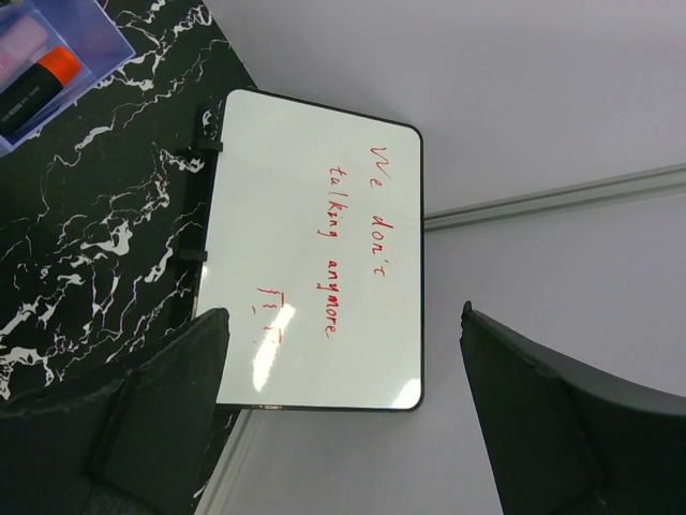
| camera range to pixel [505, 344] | 10.5 centimetres |
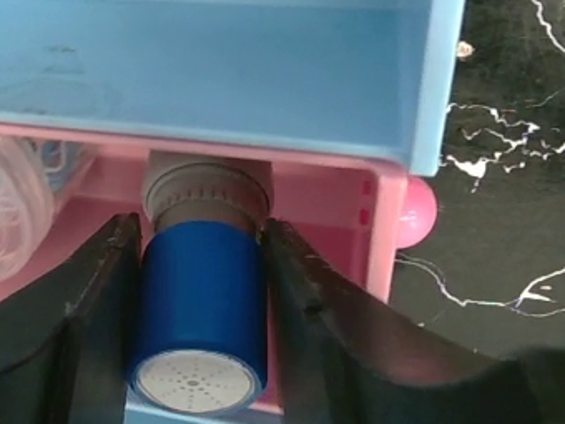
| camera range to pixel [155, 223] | 13.5 centimetres |
